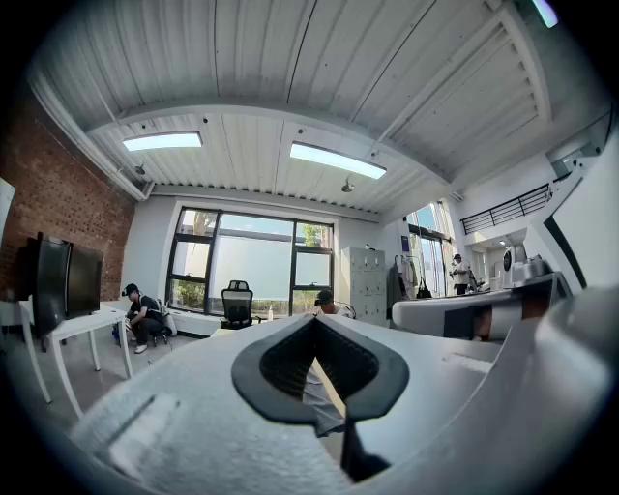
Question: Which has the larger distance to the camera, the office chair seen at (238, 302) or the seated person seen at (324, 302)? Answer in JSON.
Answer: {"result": "office chair"}

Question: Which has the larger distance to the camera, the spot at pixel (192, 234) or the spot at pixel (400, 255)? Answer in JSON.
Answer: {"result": "spot at pixel (400, 255)"}

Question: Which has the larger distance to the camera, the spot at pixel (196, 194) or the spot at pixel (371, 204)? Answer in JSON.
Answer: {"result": "spot at pixel (371, 204)"}

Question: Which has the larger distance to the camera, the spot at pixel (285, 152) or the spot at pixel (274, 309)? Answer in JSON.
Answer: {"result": "spot at pixel (274, 309)"}

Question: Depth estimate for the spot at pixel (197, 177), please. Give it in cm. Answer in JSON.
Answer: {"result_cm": 209}

